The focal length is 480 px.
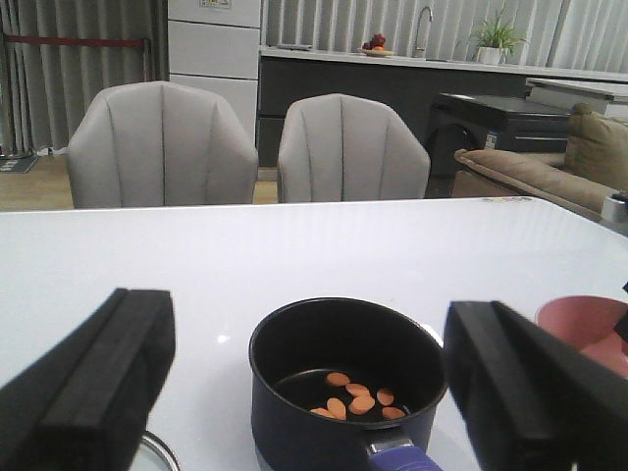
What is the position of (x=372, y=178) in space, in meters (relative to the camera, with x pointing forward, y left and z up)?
(1.467, -0.176, 0.108)

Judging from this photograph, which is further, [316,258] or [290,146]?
[290,146]

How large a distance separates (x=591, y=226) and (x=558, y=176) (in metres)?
0.682

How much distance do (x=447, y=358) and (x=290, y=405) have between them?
278 mm

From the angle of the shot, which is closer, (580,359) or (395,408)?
(580,359)

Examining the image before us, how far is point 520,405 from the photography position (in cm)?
7.6

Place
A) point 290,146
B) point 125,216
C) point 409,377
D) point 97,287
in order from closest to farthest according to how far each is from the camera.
1. point 409,377
2. point 97,287
3. point 125,216
4. point 290,146

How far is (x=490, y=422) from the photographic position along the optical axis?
81 millimetres

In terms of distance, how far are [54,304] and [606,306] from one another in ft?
2.079

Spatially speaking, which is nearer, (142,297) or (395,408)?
(142,297)

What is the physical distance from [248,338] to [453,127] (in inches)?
74.52

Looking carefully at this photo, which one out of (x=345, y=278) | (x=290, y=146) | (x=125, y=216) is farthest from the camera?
(x=290, y=146)

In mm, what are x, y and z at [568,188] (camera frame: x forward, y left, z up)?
(1586, -830, 81)

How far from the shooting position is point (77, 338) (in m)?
0.084

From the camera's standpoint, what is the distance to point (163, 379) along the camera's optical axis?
0.094 metres

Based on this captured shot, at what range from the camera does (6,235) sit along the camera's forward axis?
2.457ft

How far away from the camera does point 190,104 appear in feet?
4.374

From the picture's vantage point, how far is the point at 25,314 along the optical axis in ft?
1.854

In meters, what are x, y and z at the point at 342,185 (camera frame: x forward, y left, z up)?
(1.478, -0.087, 0.085)

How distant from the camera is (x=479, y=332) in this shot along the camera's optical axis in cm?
9.2

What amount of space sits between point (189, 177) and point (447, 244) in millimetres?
771

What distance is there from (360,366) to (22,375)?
18.01 inches

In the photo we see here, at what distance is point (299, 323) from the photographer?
48.4 centimetres
